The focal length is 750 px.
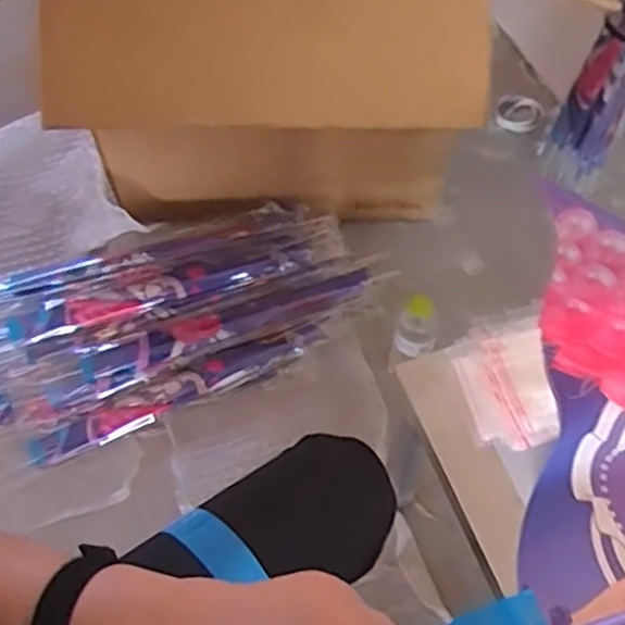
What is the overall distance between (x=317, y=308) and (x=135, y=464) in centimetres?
40.2

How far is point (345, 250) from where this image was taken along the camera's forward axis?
1315 millimetres

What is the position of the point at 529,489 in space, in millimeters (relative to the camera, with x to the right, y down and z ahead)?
(210, 171, 718)

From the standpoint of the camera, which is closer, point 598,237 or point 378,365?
point 598,237

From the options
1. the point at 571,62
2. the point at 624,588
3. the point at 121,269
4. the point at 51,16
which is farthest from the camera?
the point at 571,62

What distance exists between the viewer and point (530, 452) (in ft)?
2.397

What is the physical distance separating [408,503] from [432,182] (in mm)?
529

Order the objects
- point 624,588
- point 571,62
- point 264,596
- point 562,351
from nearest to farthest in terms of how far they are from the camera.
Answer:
point 264,596 → point 624,588 → point 562,351 → point 571,62

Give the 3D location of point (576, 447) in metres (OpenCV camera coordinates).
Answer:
(0.257, 0.131, 0.727)

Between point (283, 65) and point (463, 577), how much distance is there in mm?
781

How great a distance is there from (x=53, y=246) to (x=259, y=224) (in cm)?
38.0

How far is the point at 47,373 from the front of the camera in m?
1.218

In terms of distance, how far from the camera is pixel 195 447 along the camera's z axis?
1.196 m

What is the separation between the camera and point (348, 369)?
1.233 metres

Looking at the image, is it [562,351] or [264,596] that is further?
[562,351]

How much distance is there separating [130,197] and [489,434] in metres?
0.842

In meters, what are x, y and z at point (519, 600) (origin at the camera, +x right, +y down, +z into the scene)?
(0.187, 0.262, 0.669)

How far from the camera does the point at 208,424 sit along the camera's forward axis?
120.6 centimetres

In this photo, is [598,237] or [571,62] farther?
[571,62]

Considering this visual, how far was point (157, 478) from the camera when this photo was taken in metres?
1.179

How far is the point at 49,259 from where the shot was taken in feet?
4.395

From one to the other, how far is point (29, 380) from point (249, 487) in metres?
0.633

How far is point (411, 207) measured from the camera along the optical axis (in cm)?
134.4
